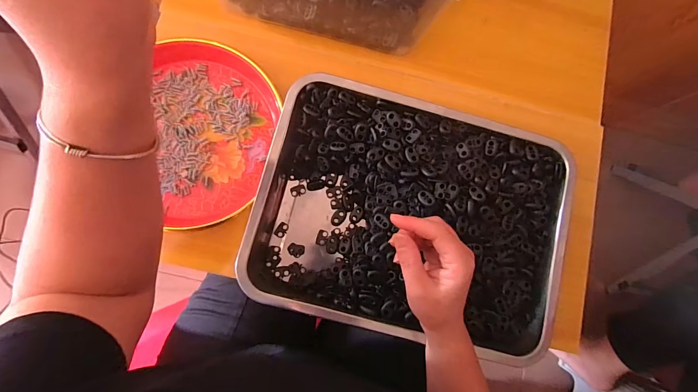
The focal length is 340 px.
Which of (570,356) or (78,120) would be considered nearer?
(78,120)

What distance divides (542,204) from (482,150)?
10.0cm

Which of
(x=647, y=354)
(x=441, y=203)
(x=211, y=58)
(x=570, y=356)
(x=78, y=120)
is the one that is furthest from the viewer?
(x=570, y=356)

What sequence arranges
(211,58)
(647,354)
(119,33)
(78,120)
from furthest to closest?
(647,354)
(211,58)
(78,120)
(119,33)

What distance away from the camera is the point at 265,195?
37.7cm

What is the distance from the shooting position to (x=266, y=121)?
42.4 centimetres

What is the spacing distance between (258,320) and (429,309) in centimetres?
23.5

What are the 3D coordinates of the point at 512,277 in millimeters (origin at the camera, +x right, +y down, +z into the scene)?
(193, 97, 409)

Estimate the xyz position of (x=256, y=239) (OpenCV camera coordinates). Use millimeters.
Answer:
(-102, 48, 380)

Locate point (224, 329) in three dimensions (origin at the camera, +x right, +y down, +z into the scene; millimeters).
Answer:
(-157, 169, 437)

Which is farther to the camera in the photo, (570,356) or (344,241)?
(570,356)

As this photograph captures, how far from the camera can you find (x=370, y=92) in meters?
0.41

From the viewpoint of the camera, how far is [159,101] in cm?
41.2

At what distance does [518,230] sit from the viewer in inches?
16.25

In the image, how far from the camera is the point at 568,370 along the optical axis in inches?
39.01

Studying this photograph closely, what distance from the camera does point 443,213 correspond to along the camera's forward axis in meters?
0.38

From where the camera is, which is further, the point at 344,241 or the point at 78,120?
the point at 344,241

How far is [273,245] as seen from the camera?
0.41m

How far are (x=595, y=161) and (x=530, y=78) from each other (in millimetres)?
145

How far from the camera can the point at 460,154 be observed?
1.318ft

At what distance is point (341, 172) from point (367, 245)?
0.301ft

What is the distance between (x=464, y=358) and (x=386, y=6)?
414 millimetres

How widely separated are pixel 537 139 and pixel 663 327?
27.16 inches
